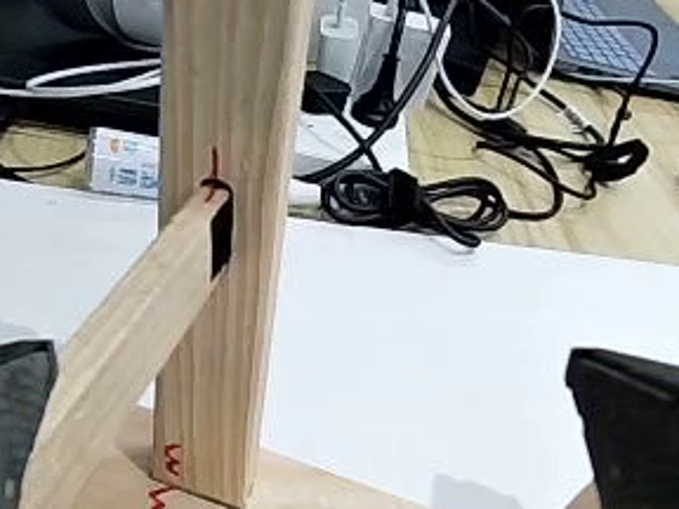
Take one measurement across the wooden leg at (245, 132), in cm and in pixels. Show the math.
Actual size ≈ 3.5 cm
Opposite edges: (162, 129), (294, 135)
Apparent size = sqrt((294 - 162)^2 + (135 - 129)^2) = 132 px
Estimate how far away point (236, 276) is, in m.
0.191
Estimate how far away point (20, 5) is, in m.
0.525
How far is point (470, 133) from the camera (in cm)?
60.1
